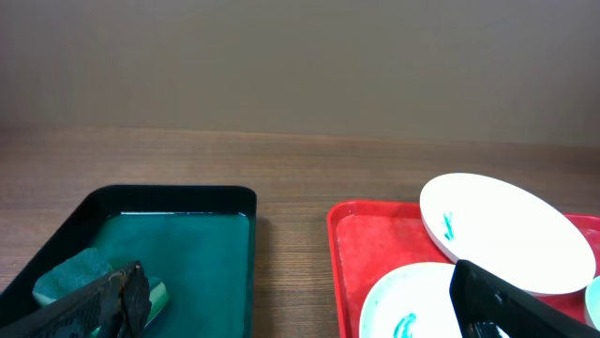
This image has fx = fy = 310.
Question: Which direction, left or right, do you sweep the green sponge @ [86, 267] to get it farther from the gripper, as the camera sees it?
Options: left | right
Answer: left

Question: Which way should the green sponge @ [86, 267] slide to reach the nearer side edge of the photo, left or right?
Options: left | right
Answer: left

